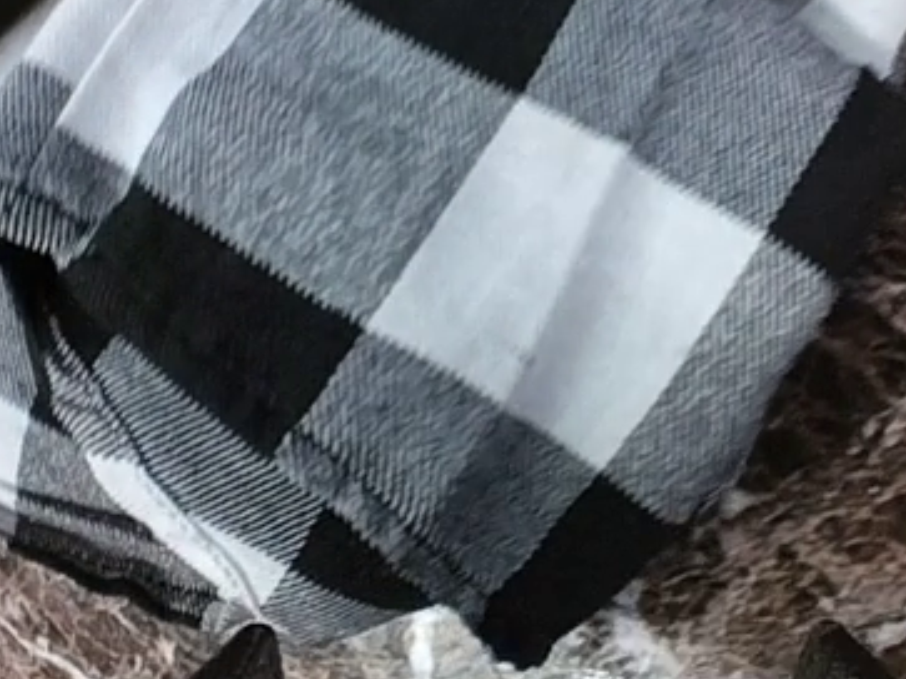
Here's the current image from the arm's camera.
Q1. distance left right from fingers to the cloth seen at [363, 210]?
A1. Left by 2.2 cm

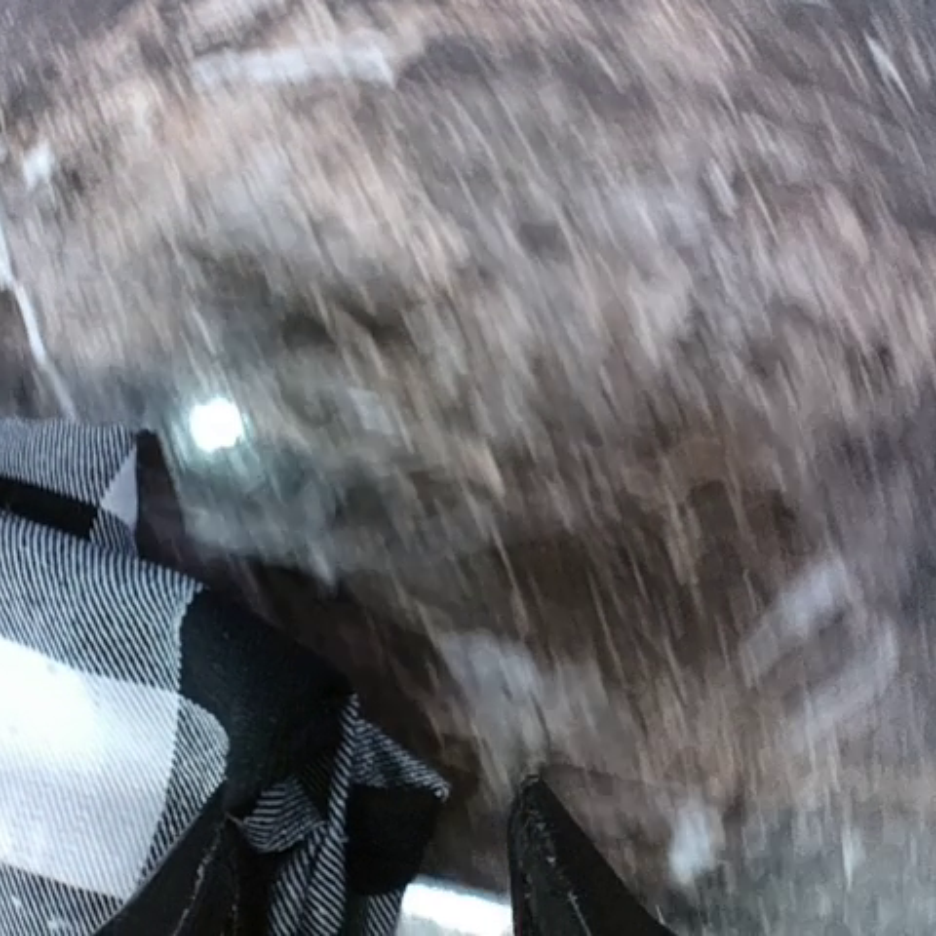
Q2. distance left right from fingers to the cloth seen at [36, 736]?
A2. Left by 5.0 cm

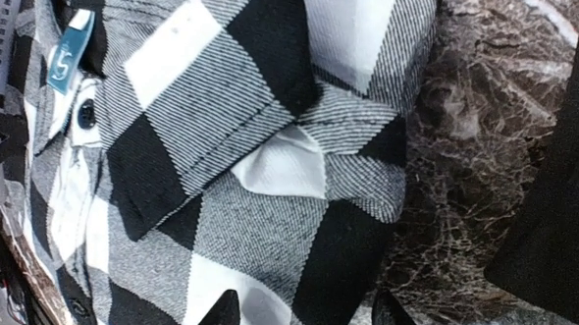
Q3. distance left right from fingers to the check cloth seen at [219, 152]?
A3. Left by 2.3 cm

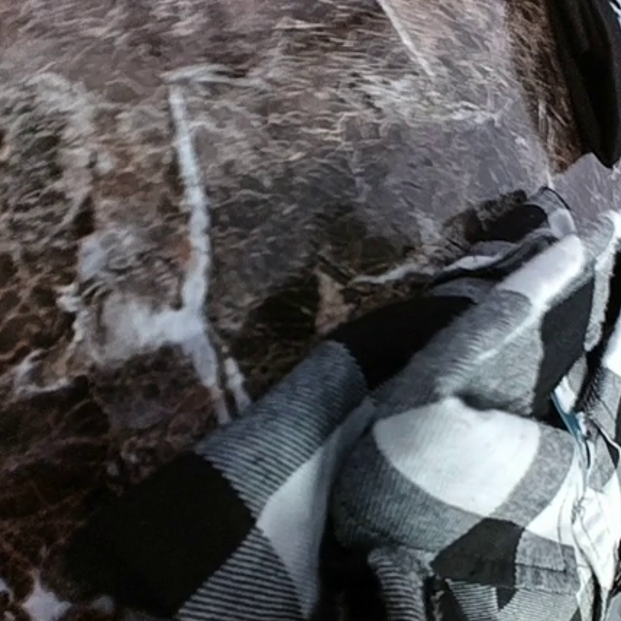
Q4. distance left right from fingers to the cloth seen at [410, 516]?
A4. Right by 0.3 cm

